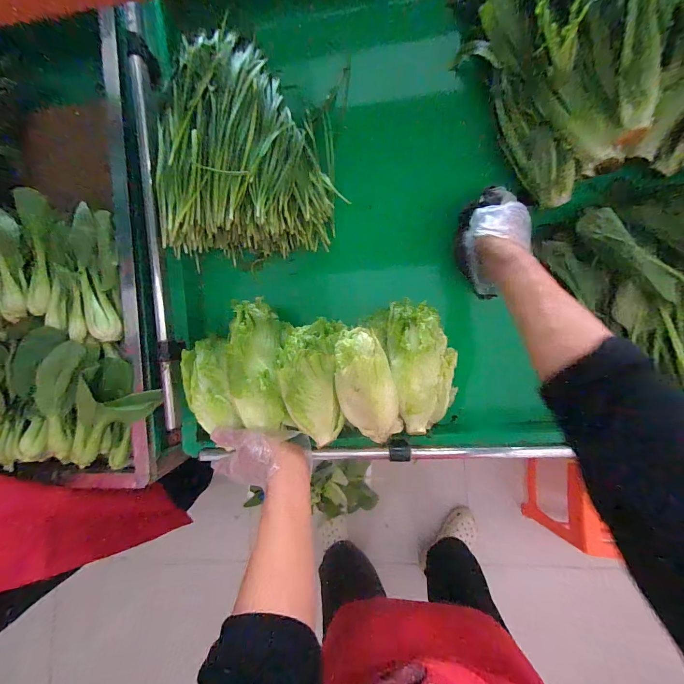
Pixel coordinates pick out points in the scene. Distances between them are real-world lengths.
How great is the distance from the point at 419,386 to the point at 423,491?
0.912m

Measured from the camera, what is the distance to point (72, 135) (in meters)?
0.537

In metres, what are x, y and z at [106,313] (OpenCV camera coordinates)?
(-0.361, -0.044, 0.500)

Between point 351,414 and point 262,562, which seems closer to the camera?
point 262,562

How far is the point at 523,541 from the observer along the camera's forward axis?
1.045 meters

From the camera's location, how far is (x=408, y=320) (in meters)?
0.458

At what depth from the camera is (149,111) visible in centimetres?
47.1

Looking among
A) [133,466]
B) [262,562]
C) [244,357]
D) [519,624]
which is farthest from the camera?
[519,624]

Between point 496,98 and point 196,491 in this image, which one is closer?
point 496,98

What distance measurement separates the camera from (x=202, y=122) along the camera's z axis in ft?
1.549

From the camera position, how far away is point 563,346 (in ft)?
0.964

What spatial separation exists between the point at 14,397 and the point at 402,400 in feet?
1.885

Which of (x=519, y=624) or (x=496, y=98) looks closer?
(x=496, y=98)

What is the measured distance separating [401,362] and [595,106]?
0.413 metres

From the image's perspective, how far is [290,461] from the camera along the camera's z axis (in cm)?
41.8

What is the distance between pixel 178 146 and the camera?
0.470m

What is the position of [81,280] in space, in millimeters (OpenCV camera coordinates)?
(-396, -93, 496)

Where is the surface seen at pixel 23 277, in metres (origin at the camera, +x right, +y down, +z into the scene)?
(-0.473, -0.096, 0.484)

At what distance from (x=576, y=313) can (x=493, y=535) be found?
107.5 centimetres

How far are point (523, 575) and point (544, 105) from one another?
1.232 metres

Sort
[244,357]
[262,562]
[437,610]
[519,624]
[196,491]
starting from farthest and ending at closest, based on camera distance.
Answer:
[519,624], [196,491], [437,610], [244,357], [262,562]

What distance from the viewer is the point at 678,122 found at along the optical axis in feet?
1.467

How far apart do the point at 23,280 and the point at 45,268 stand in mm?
32
